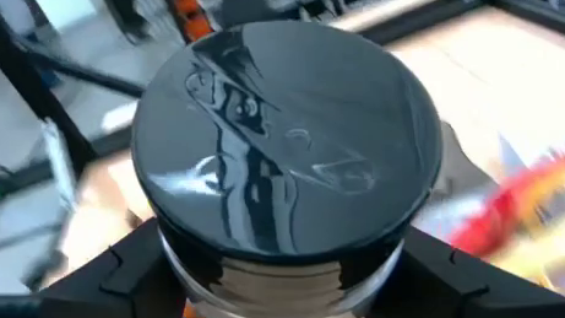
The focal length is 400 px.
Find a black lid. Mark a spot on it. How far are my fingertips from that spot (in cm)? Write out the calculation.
Where the fingertips would meet: at (265, 214), depth ≈ 10.9 cm
Black lid: at (287, 127), depth ≈ 5.7 cm
Forward = object depth − fingertip depth = 5.7 − 10.9 = -5.2 cm
Right of the fingertips ≈ -0.2 cm
Down from the fingertips ≈ -2.1 cm
Distance = √(forward² + right² + down²) = √((-5.2)² + (-0.2)² + (-2.1)²) = 5.6 cm
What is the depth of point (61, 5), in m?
4.873
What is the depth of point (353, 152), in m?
0.054
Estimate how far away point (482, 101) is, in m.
0.460
